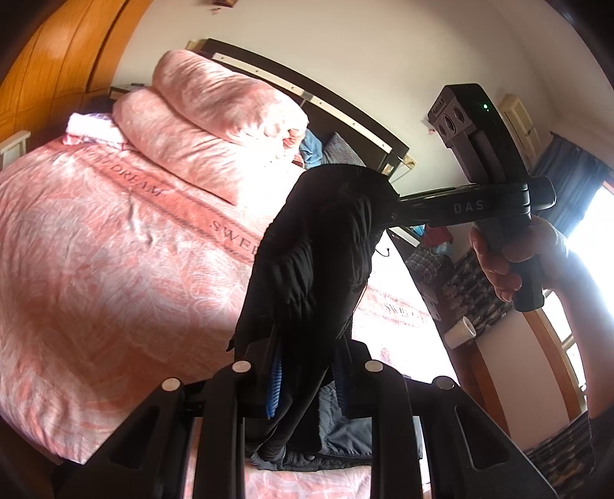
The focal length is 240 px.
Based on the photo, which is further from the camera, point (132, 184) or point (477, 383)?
point (477, 383)

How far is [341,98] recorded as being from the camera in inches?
60.36

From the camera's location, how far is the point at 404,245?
6.666ft

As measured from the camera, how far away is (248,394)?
6.8cm

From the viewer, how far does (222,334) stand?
1.237ft

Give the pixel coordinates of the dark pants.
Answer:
(307, 261)

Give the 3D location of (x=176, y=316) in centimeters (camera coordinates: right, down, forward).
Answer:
(-21.9, 9.4, 34.7)

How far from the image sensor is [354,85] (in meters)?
1.47

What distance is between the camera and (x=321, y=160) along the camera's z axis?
5.016ft

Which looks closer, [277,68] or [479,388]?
[277,68]

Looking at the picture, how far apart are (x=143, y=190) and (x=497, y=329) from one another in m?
2.85

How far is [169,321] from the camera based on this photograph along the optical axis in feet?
1.09

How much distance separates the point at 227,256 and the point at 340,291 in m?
0.46

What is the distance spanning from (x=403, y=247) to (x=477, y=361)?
1.48m

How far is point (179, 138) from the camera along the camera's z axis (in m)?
0.57

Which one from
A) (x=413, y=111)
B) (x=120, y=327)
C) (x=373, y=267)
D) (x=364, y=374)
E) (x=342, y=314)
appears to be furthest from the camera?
(x=413, y=111)

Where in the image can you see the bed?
(96, 250)

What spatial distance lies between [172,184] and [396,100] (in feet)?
6.16

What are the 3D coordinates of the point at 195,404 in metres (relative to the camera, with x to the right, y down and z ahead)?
(-0.037, 0.048, 0.061)
